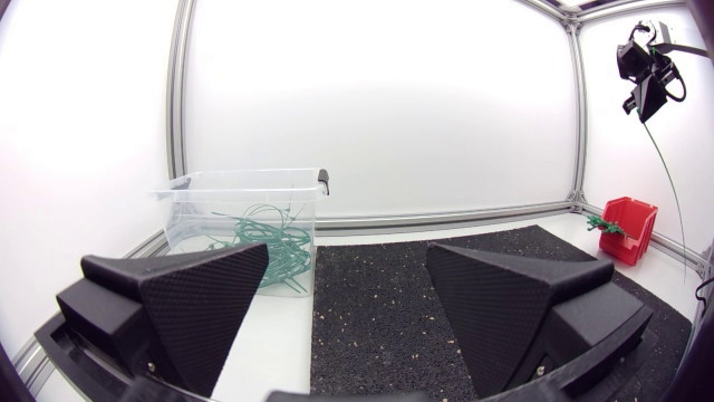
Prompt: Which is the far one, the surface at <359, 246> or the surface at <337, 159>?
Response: surface at <337, 159>

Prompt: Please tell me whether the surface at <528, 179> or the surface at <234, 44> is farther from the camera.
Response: surface at <528, 179>

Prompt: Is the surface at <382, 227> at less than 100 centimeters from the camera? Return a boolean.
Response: True

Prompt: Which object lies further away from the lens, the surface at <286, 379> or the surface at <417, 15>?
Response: surface at <417, 15>

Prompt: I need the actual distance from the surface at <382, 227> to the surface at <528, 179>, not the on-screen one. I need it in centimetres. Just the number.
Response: 52.7

